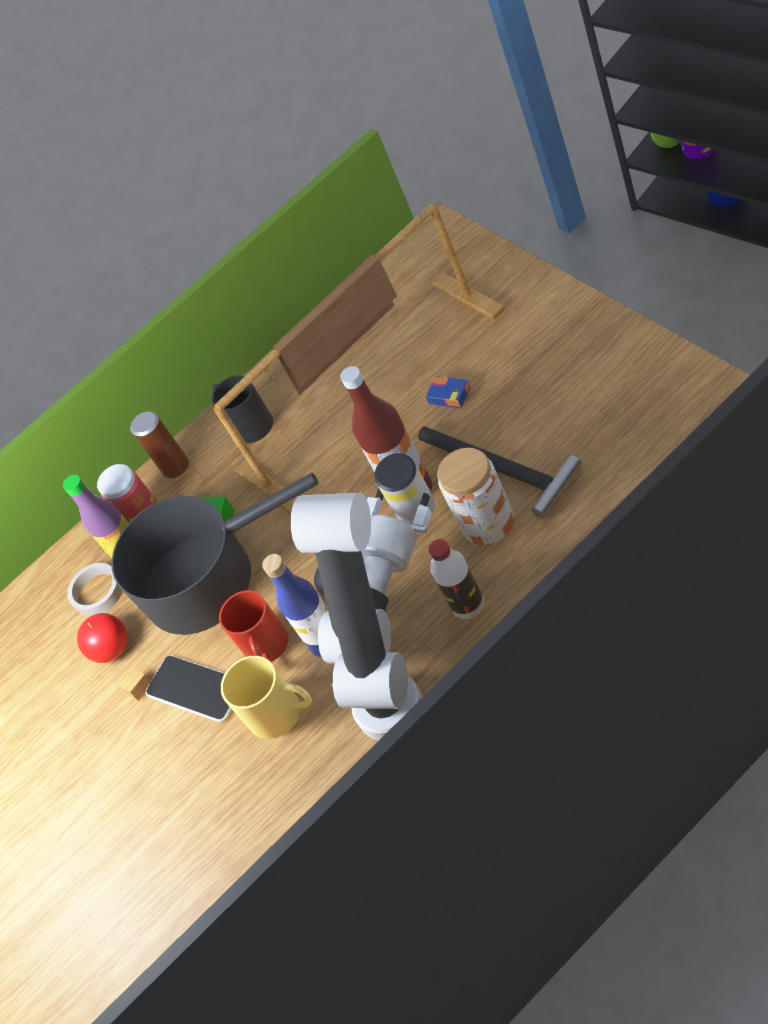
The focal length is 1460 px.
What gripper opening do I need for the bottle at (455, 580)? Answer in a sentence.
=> A gripper closing on the bottle at (455, 580) needs an opening of about 5 cm.
